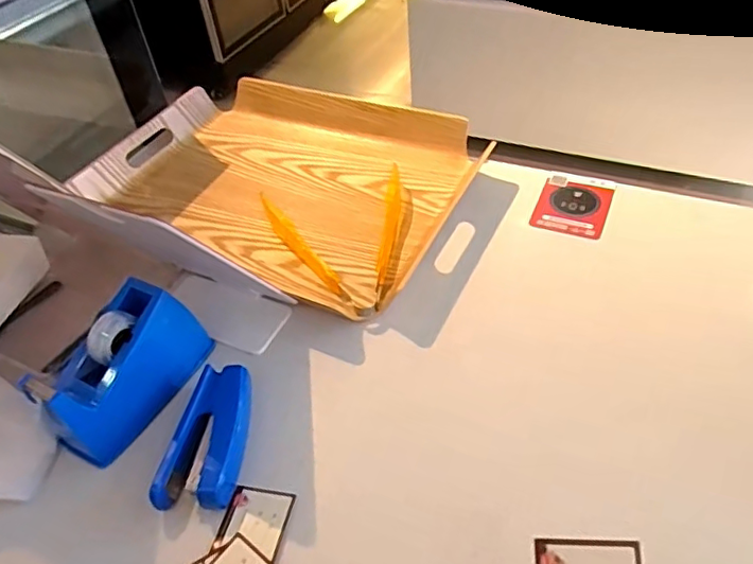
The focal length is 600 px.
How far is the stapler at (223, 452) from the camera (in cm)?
48.0
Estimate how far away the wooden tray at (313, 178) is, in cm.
70.4
